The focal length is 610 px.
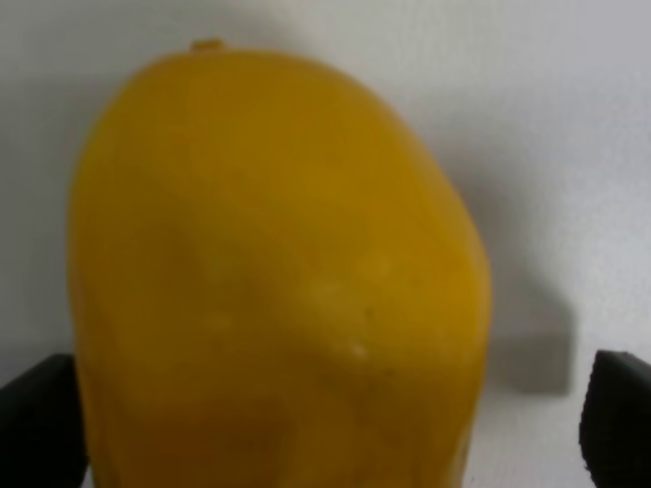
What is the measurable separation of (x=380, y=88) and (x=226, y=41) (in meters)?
0.031

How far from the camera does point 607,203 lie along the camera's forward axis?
4.84 inches

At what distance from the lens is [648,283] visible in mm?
127

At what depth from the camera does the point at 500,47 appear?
0.115 m

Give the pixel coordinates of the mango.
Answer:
[276,276]

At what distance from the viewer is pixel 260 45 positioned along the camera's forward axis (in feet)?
0.385

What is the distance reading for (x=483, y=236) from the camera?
126 mm

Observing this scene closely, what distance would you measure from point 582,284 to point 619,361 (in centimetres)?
2.3

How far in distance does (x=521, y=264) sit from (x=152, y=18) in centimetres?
8.7

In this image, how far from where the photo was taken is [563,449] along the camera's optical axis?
138 millimetres

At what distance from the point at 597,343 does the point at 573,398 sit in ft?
0.044

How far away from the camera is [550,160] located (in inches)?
4.75

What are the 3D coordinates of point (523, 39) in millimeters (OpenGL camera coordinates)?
(37, 39, -115)

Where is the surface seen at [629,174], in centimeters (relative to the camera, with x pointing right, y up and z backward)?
(6.0, 1.4, -12.1)

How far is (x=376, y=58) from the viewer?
0.117m
